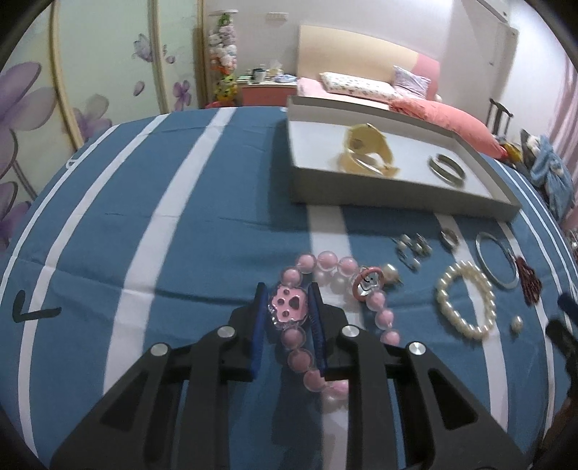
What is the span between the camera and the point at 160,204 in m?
0.173

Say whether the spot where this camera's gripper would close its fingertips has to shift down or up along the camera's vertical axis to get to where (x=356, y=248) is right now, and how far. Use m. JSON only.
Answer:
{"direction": "up", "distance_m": 0.026}

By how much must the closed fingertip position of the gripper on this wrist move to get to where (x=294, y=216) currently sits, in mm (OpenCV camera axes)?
(5, -50, 42)

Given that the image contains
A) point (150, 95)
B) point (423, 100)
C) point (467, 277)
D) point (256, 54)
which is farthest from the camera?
point (256, 54)

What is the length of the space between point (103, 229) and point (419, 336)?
0.265 m

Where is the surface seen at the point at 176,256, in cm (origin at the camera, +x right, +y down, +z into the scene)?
(-7.8, 1.5, 14.1)

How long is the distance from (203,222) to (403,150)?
27.9cm

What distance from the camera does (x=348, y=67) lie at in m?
1.558

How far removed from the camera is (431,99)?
1647 mm

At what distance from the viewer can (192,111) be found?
0.328 metres

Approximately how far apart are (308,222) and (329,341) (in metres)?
0.107

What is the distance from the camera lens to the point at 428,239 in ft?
0.546

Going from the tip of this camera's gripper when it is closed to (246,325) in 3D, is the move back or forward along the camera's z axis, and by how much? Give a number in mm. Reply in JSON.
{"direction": "back", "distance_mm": 48}

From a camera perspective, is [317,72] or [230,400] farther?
[317,72]

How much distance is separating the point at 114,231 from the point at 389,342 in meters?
0.225

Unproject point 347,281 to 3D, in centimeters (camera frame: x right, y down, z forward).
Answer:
(3.7, 2.9, 13.5)

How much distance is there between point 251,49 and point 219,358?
2.265 meters

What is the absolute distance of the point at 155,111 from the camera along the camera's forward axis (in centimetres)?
104.1

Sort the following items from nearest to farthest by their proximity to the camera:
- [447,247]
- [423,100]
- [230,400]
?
[230,400] → [447,247] → [423,100]

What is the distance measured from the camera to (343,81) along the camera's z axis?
55.79 inches

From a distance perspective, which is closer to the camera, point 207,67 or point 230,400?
point 230,400

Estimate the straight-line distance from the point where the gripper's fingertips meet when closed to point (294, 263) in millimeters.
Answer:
22

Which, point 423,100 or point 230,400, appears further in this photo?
point 423,100

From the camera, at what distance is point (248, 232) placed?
0.159 meters

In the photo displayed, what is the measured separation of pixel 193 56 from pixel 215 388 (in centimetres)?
214.9

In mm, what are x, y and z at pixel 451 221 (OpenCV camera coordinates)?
(169, -14, 184)

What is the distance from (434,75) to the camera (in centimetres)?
144.9
